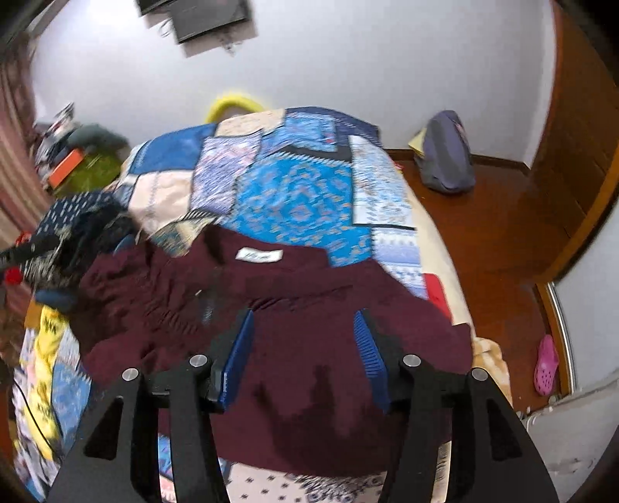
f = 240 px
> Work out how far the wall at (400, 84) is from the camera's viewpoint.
roughly 94.6 cm
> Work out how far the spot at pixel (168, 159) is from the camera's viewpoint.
roughly 54.6 cm
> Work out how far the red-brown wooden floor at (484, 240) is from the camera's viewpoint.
roughly 87.5 cm
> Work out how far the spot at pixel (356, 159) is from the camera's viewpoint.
roughly 48.5 cm
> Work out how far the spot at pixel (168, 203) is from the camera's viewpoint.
roughly 51.9 cm
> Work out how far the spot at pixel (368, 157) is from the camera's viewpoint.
roughly 49.7 cm
